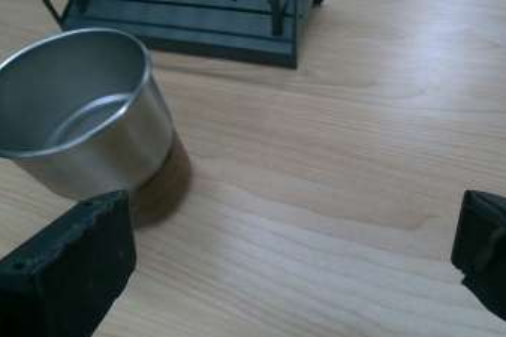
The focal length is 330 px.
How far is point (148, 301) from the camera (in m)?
0.169
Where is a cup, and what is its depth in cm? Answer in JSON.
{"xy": [69, 116], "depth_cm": 18.0}
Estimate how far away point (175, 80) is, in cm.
26.1
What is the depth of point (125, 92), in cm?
18.3
